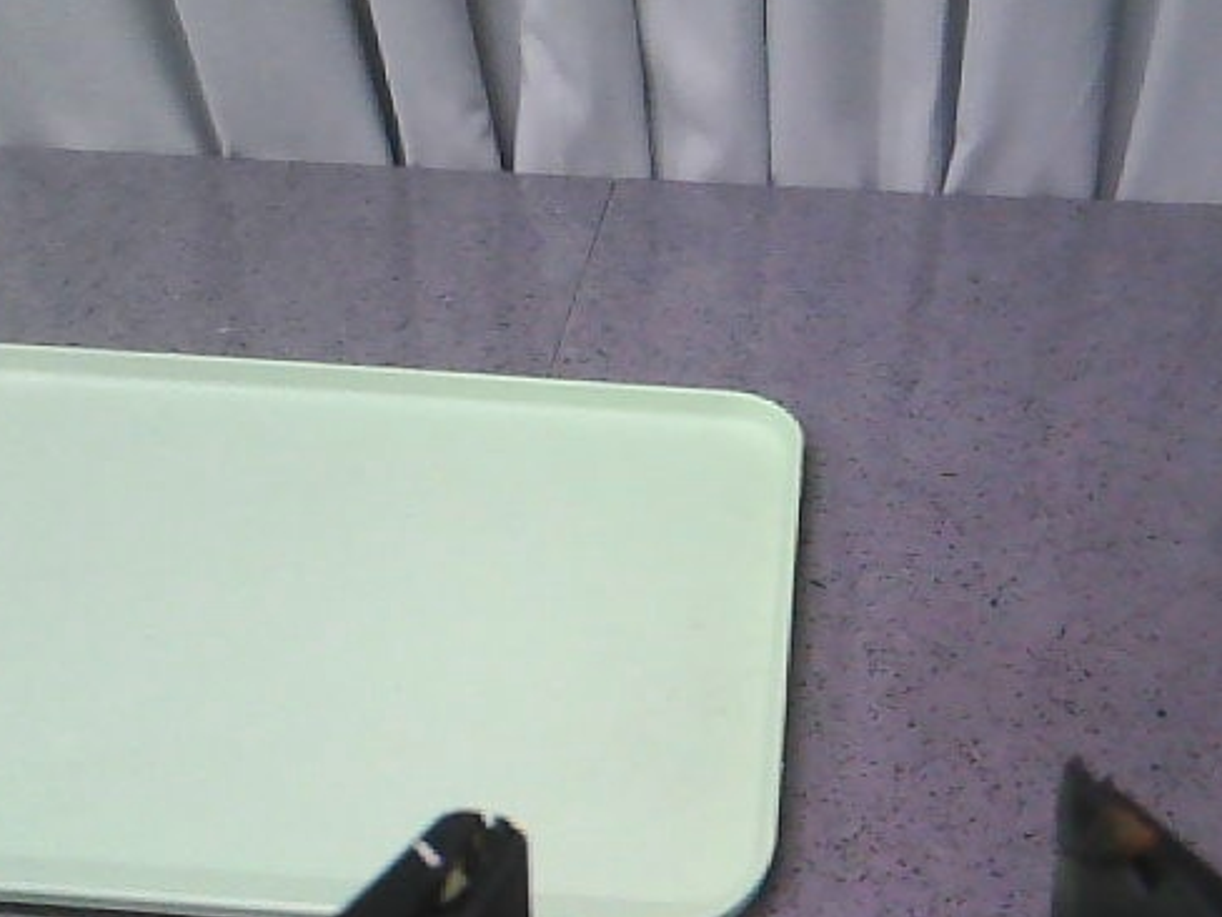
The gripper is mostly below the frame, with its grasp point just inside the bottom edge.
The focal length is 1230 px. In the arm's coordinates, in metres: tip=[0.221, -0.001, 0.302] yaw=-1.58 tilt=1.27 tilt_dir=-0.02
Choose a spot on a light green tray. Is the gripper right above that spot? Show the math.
Light green tray: pixel (339, 632)
Where the gripper would land: below the picture
Error right in the picture ≈ -0.145 m
Error up in the picture ≈ 0.239 m
Picture right, in the arm's axes = (cos(yaw), sin(yaw)) = (cos(-1.58), sin(-1.58)) = (-0.009, -1.000)
Picture up, in the arm's axes = (-sin(yaw), cos(yaw)) = (1.000, -0.009)
Move = error right × picture right + error up × picture up = -0.145 × (-0.009, -1.000) + 0.239 × (1.000, -0.009) = (0.240, 0.143) m
Goal = tip + move = (0.221, -0.001) + (0.240, 0.143) = (0.461, 0.142) m
Length of the move = √(0.240² + 0.143²) = 0.279 m
Lined up (within 0.02 m)? 0.279 ≥ 0.02, so no
